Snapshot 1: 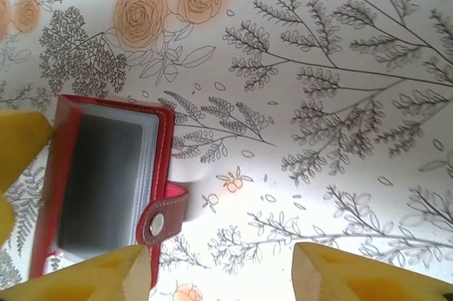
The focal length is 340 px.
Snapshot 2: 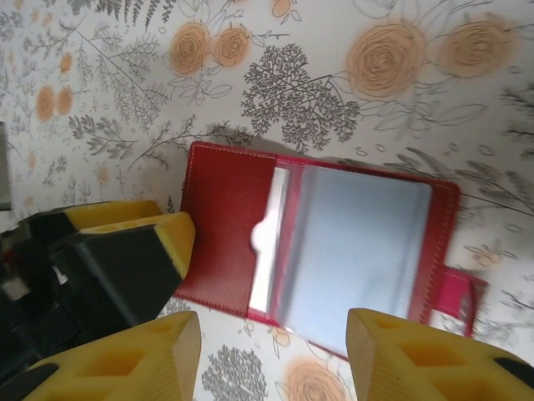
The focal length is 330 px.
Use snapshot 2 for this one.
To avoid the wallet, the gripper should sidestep left.
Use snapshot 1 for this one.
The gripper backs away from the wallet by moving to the right.
